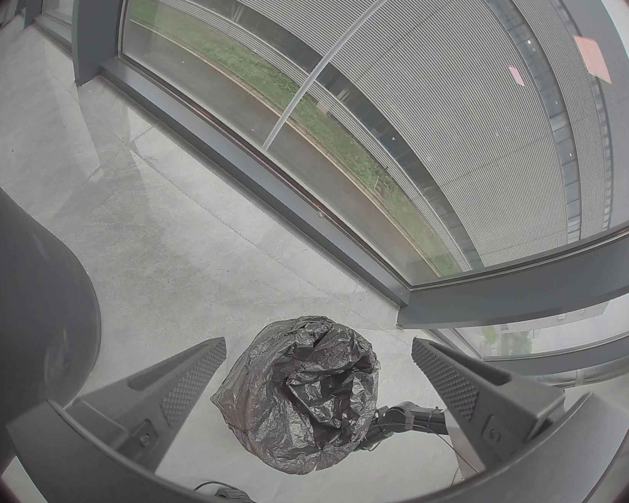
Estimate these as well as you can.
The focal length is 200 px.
> Which of these two is further from the camera: pixel x=268, y=192, pixel x=271, y=113?
(A) pixel x=268, y=192 (B) pixel x=271, y=113
A
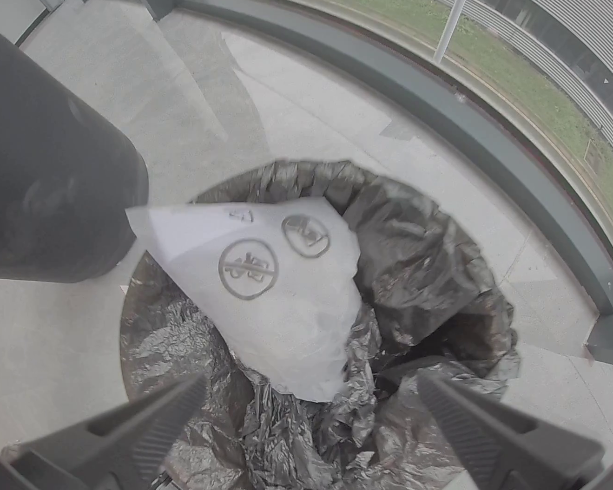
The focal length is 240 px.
> Which of these two is further from the camera: pixel x=189, y=48, pixel x=347, y=130?
(A) pixel x=347, y=130 (B) pixel x=189, y=48
B
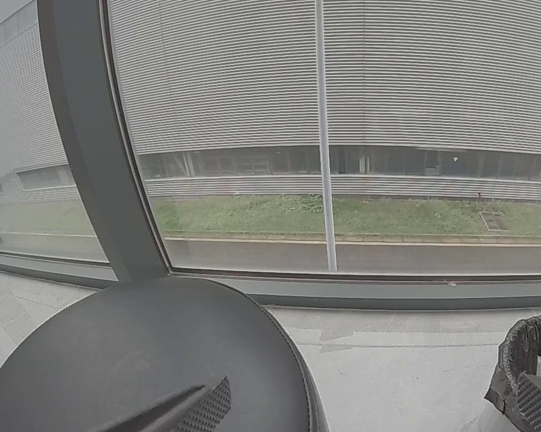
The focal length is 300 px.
> Which of these two is further from the camera: pixel x=338, y=404, pixel x=362, y=133?
(A) pixel x=362, y=133 (B) pixel x=338, y=404
A
